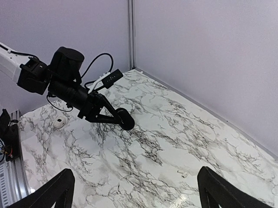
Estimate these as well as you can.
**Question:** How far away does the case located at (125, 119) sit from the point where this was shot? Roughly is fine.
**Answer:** Approx. 15 in.

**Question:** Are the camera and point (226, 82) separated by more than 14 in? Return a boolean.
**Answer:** True

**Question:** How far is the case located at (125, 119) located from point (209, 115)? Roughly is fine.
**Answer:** Approx. 15 in.

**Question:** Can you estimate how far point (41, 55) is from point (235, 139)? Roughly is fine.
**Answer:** Approx. 35 in.

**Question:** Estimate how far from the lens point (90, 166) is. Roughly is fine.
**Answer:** Approx. 16 in.

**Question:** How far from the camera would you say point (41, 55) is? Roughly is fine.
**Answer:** Approx. 23 in.

